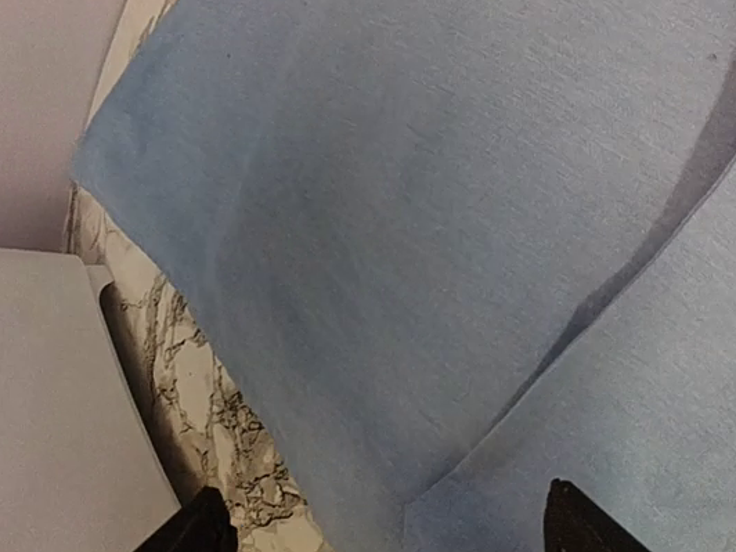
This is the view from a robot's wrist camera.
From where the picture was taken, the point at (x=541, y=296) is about 134 millimeters away.
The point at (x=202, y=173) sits 221 millimeters from the camera.
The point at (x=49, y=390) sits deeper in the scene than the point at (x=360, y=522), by 42 millimeters.
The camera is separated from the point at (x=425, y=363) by 157 millimeters.
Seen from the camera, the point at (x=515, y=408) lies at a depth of 136 millimeters.
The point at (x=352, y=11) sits 168 millimeters from the camera.
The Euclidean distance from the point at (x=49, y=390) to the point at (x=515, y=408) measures 241 millimeters.
